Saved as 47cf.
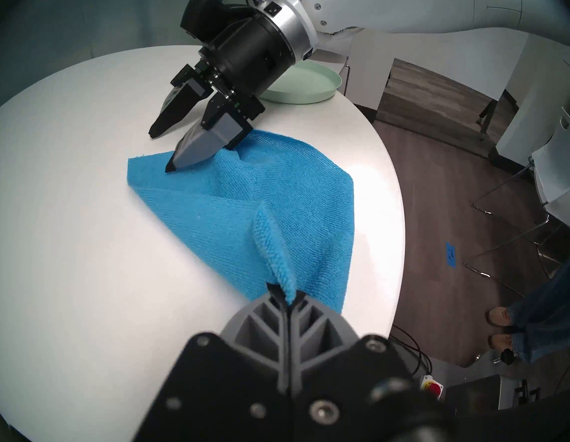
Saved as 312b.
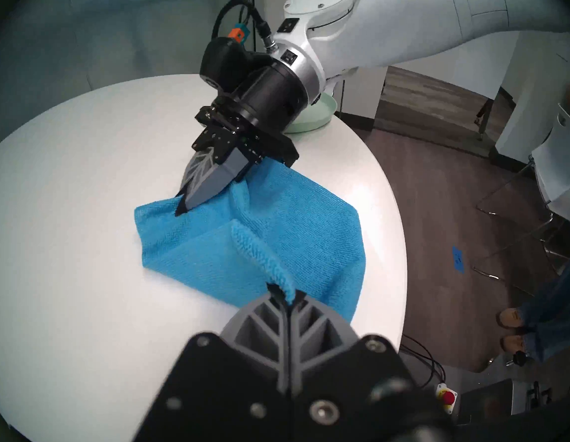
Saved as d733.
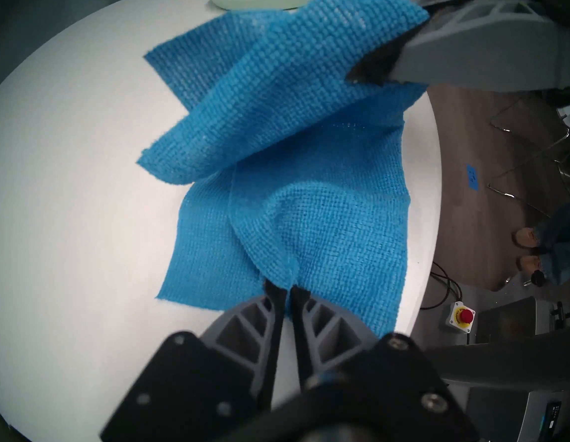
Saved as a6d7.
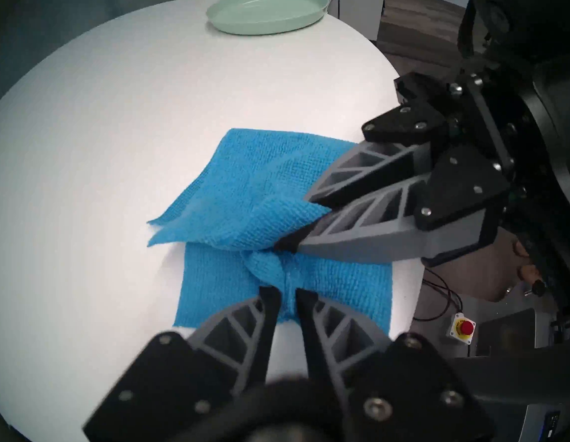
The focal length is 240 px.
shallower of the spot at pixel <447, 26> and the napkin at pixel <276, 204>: the napkin at pixel <276, 204>
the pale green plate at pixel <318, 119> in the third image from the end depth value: 39 cm
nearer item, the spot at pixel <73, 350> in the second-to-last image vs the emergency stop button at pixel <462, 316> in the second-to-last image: the spot at pixel <73, 350> in the second-to-last image
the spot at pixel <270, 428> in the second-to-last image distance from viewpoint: 4 cm
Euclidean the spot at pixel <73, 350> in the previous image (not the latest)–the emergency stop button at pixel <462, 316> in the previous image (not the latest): 85 cm
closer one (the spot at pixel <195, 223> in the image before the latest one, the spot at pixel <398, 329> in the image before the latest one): the spot at pixel <398, 329> in the image before the latest one
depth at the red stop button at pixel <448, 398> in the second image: 59 cm
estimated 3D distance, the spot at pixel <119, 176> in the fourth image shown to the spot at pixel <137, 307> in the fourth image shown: 11 cm
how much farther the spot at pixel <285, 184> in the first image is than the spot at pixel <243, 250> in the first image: 8 cm
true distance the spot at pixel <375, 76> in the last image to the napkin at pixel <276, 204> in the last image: 21 cm
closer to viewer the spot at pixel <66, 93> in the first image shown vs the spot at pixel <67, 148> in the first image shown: the spot at pixel <67, 148> in the first image shown
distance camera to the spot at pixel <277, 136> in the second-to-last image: 9 cm
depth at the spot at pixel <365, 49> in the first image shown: 157 cm
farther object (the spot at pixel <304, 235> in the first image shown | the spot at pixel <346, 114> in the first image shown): the spot at pixel <346, 114> in the first image shown
